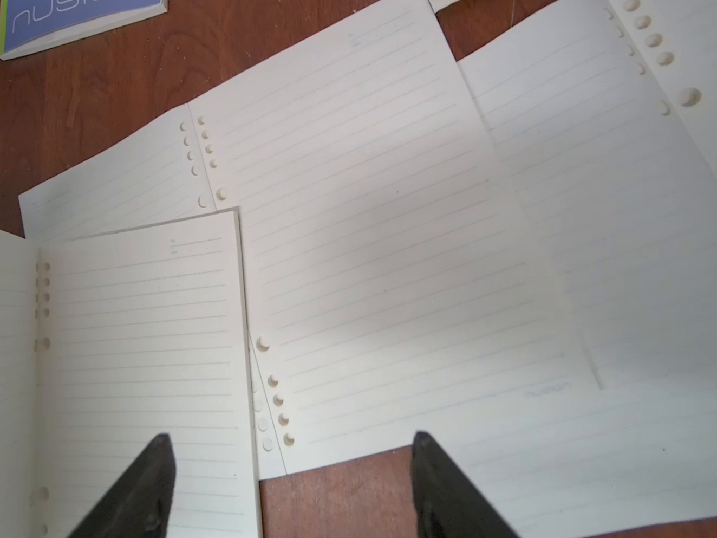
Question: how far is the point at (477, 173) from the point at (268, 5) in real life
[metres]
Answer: Estimated: 0.158 m.

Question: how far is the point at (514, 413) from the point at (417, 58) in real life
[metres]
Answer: Estimated: 0.172 m.

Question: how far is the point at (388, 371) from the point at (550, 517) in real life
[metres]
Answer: Estimated: 0.087 m.

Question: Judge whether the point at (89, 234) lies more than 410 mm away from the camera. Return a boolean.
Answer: False

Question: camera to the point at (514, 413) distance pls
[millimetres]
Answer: I'd say 183 mm.

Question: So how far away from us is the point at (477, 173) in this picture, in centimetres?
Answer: Maybe 19.2 cm.

